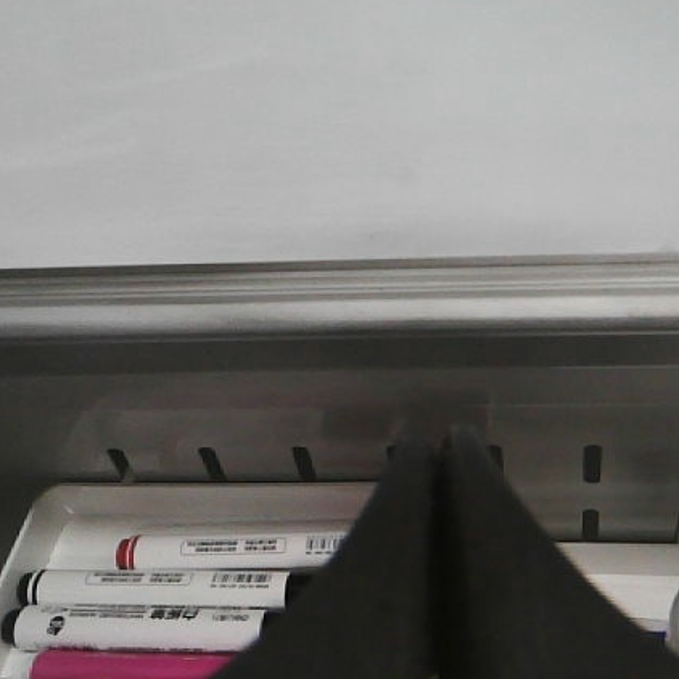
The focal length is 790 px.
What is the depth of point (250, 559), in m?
0.321
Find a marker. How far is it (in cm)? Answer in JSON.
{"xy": [197, 629], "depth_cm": 30.2}
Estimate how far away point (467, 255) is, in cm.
22.5
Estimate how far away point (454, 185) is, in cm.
22.4
